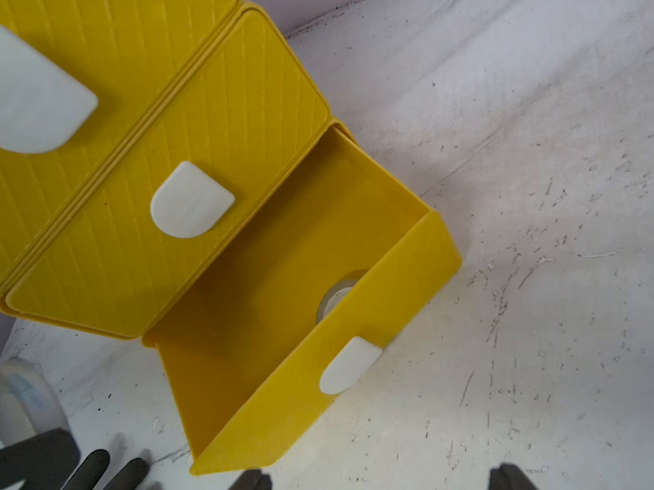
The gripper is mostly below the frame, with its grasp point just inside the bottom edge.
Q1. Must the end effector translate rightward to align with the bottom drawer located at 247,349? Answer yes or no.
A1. No.

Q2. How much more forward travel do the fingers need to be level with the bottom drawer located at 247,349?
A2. About 0.173 meters.

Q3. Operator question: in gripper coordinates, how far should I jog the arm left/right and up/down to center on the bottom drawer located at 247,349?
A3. 0.103 meters left; 0.092 meters down.

